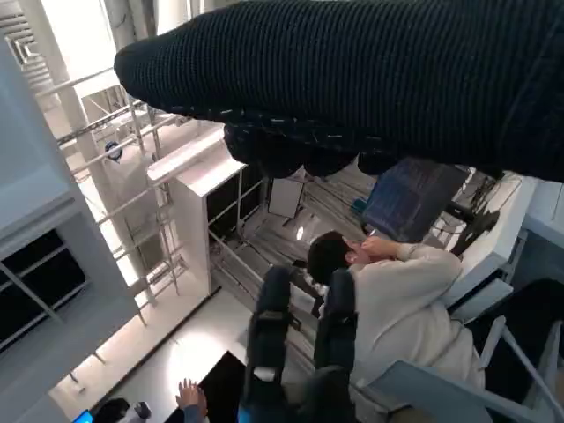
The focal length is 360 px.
Q: For this image, determine the depth of the surface at (441, 136). (Unit: meters) Number only.
A: 0.060
Q: Depth-wise, how much farther is the seated person at pixel (397, 300) than the surface at (344, 40), in meters? Number only.
A: 0.920
Q: Checking: how far is the surface at (387, 314) from my camera right now, in meters? Number only.
A: 0.982
Q: what is distance of the surface at (444, 340) to the camera
(Unit: meters) Number only.
A: 1.002
Q: What's the camera depth reading for the surface at (179, 103), in meters? Number only.
A: 0.079
Q: Need depth of the surface at (283, 74) from the camera. (Unit: meters) Number only.
A: 0.066
Q: How far into the scene is the surface at (345, 76), counting from the camera, in meters? Number only.
A: 0.063
